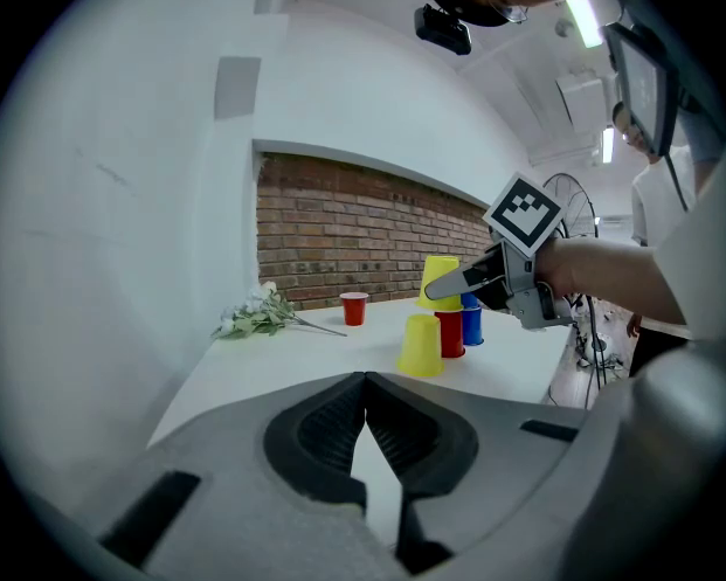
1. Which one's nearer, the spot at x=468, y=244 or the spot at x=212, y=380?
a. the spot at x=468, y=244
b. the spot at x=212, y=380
b. the spot at x=212, y=380
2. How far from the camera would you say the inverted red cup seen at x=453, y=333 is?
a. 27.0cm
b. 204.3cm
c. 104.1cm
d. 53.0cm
a. 27.0cm
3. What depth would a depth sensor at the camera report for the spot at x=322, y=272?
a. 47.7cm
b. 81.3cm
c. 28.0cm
b. 81.3cm
